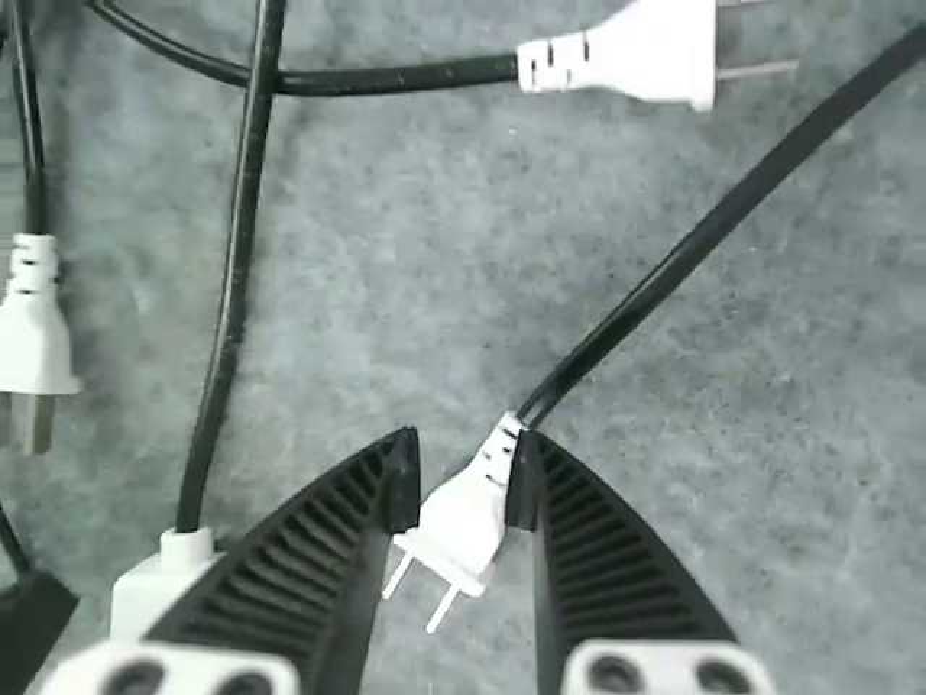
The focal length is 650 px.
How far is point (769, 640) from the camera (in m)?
0.15
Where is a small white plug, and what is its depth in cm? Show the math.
Position in the image: (459, 524)
Endpoints: (433, 492), (498, 547)
Span in the image = √((498 - 433)² + (547 - 492)²) = 85 px
Real span ≈ 2.1 cm
Distance = focal length × real span / span in the image = 650 × 2.1 / 85 = 16.1 cm
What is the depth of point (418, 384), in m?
0.16
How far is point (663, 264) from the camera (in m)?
0.14
